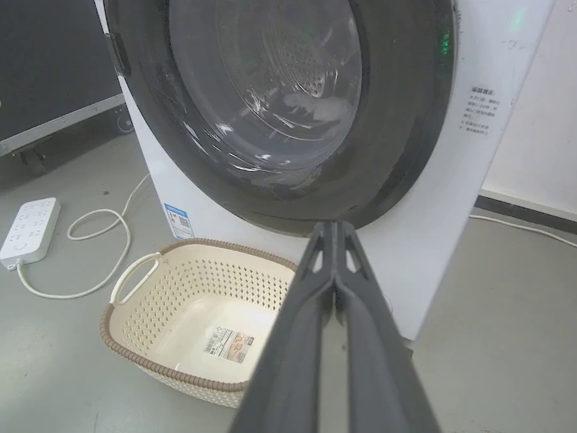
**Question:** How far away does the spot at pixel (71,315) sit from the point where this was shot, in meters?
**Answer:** The depth is 0.729 m.

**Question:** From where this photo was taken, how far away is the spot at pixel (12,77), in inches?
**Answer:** About 38.8 in from the camera.

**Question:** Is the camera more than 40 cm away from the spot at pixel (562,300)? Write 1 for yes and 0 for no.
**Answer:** 1

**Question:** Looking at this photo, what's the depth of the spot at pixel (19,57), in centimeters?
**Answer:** Its depth is about 99.0 cm.

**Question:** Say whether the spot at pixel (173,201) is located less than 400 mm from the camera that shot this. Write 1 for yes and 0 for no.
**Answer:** 0

